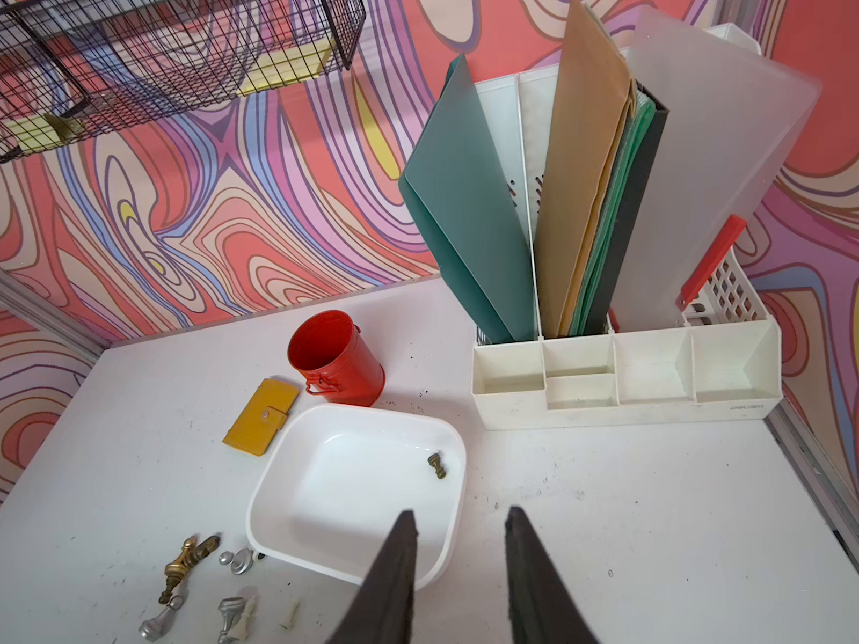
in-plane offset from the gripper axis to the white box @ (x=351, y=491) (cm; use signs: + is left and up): (15, -31)
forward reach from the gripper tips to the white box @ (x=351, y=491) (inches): 10
